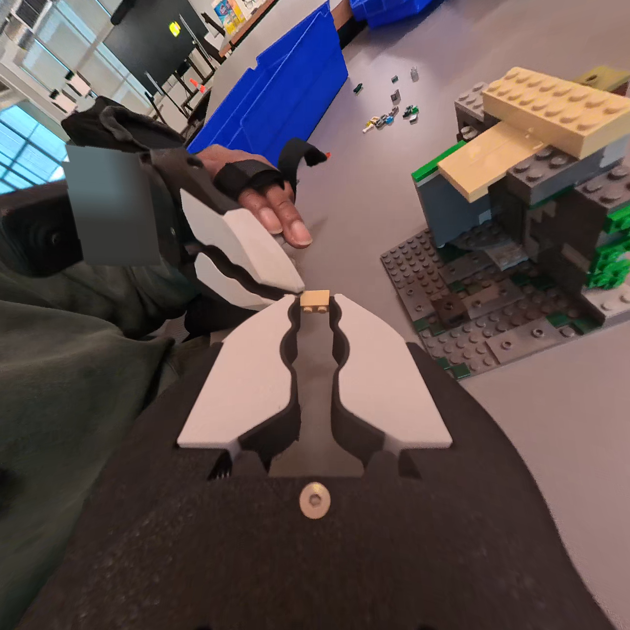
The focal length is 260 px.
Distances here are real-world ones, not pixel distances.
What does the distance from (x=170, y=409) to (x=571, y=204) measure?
170 mm

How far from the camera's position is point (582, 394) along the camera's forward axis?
0.131 m

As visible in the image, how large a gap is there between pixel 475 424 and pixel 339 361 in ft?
0.164

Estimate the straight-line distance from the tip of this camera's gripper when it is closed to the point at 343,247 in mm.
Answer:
155

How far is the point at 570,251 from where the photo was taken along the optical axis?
0.128 m

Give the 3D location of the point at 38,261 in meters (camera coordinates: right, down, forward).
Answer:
(-0.157, -0.030, 0.150)

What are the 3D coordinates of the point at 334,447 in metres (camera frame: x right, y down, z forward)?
(0.014, 0.094, 0.187)

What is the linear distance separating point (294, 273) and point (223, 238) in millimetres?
46

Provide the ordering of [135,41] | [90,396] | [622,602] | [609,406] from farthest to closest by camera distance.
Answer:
1. [135,41]
2. [90,396]
3. [609,406]
4. [622,602]

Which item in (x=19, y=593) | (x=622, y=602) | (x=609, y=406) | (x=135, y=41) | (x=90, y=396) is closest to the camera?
(x=622, y=602)

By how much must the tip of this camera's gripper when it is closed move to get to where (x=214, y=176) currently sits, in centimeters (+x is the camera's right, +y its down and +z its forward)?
(-6.9, -8.6, 3.6)

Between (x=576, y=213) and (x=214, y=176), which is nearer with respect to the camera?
(x=576, y=213)

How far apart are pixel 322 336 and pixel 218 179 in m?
0.145

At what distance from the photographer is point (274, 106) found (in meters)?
0.399

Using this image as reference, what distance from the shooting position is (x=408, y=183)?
273mm

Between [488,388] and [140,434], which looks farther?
[488,388]

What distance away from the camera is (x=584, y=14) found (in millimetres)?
249

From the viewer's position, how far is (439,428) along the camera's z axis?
0.217 feet

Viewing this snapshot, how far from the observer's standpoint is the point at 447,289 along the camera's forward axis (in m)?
0.191

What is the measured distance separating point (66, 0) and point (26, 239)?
303.08 inches

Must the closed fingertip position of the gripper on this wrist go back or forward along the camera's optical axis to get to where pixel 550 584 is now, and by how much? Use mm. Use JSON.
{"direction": "back", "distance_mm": 101}

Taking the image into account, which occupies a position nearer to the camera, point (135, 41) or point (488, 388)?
point (488, 388)

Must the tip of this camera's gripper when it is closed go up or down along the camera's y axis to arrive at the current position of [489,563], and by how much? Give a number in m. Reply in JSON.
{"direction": "down", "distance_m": 0.048}

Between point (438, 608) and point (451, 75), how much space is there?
461mm

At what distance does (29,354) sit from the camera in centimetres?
23.1

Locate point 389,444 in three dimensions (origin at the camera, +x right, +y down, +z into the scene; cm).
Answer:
(1.8, 3.1, 6.4)

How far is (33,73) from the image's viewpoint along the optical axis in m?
4.772
